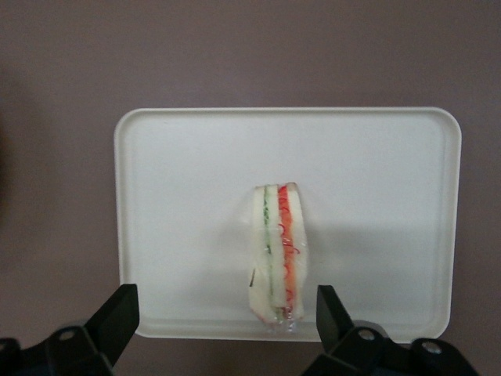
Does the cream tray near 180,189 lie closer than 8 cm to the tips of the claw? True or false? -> false
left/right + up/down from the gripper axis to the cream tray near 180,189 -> left 2.7 in, up 1.0 in
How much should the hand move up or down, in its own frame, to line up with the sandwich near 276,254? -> down 1.2 in
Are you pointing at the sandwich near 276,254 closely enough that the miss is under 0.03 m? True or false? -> false
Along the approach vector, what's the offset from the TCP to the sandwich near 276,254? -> 5.0 in
